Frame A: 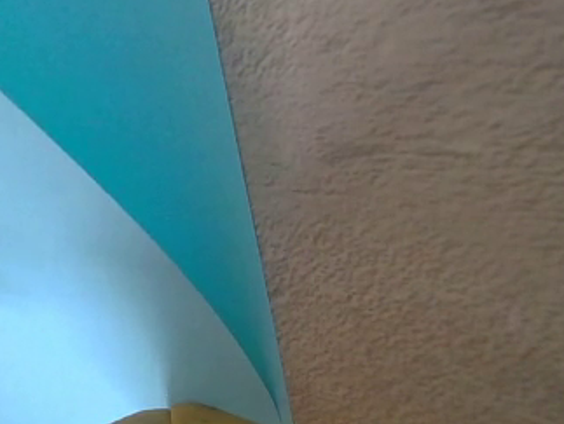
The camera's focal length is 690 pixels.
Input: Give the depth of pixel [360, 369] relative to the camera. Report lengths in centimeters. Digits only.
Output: 6.6
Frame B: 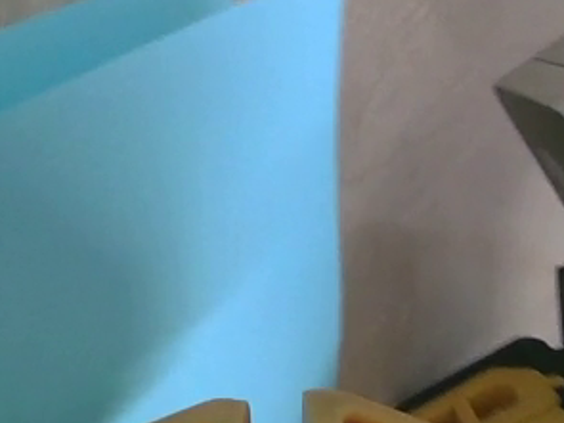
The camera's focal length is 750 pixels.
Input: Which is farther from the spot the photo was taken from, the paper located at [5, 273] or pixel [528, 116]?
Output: pixel [528, 116]
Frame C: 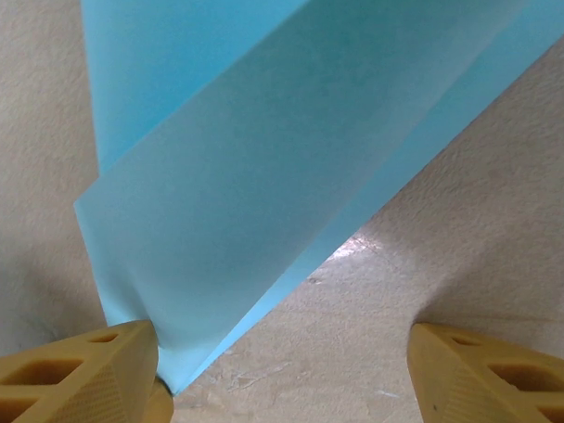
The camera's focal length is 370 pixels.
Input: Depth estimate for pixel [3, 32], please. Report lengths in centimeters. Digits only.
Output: 8.0
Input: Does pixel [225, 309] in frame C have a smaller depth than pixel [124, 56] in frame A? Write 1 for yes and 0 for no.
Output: 0
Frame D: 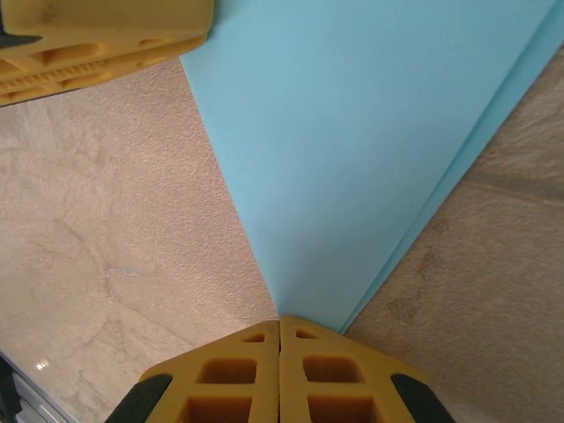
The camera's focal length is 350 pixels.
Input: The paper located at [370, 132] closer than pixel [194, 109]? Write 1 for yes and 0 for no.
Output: 1
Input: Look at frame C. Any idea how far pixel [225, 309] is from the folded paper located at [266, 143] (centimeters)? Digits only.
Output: 4.9
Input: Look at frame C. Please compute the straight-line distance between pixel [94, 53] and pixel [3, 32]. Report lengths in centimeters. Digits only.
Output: 2.4
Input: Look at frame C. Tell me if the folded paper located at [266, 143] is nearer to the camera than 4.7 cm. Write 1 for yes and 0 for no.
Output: 0
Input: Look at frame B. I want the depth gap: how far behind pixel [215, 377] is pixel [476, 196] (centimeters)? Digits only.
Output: 7.1
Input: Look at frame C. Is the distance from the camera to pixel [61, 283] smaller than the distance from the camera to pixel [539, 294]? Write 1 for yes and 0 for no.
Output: 0
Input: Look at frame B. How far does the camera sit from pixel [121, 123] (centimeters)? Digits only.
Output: 10.6
